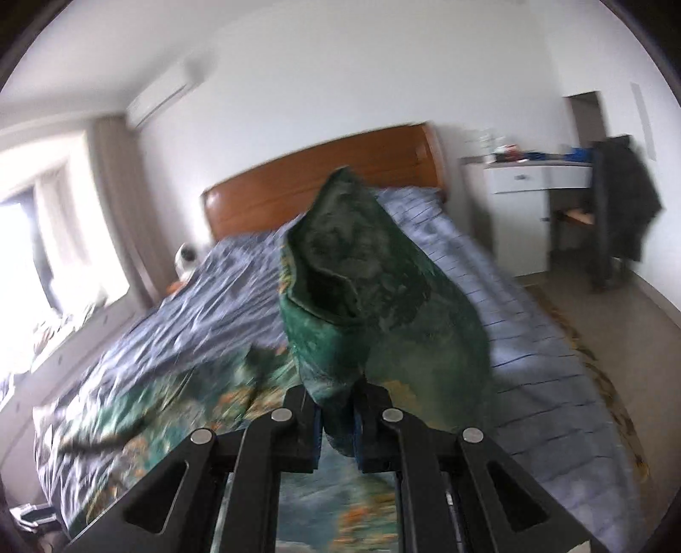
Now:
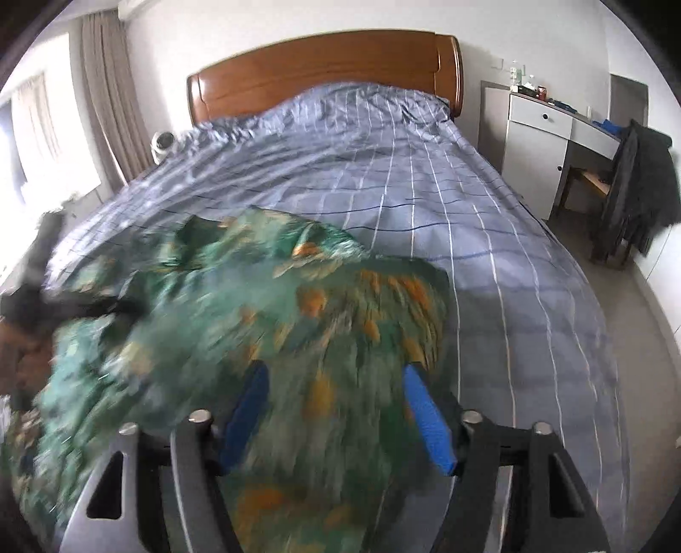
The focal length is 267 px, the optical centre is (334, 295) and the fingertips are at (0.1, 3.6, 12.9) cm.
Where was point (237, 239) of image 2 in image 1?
[298, 364]
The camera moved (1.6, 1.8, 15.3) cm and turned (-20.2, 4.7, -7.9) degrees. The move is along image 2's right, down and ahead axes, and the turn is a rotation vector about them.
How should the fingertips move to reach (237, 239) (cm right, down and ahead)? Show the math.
Same point in image 1: (298, 364)
Lens distortion: too large to triangulate
Depth ≈ 32.7 cm
Right of the camera ≈ -12.7 cm
Down from the camera ≈ -7.3 cm
From the fingertips = (right, down, depth) - fingertips = (-12.7, -7.3, 32.7) - (0.1, 3.6, 12.9) = (-12.8, -10.9, 19.8) cm
Between the fingers? no
